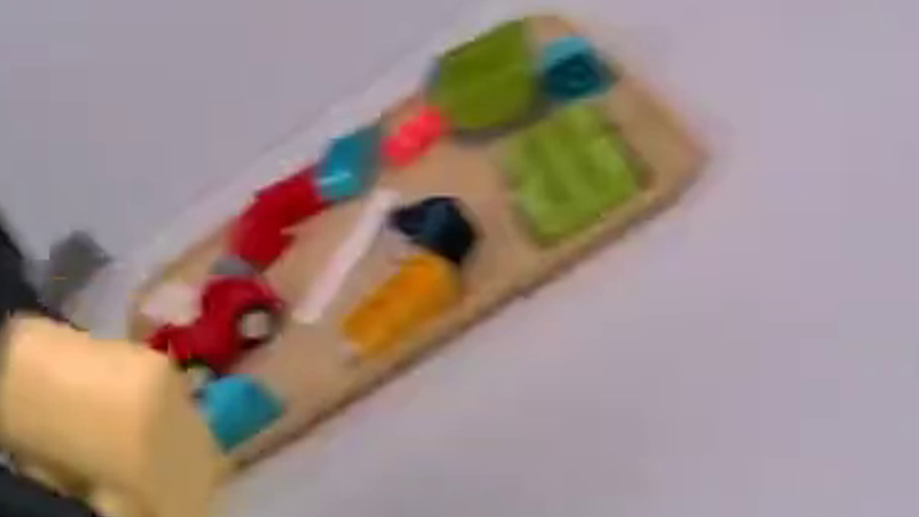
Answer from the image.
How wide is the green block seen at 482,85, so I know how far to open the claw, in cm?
The green block seen at 482,85: about 6.2 cm.
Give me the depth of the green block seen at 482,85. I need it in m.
Somewhere near 0.579 m.
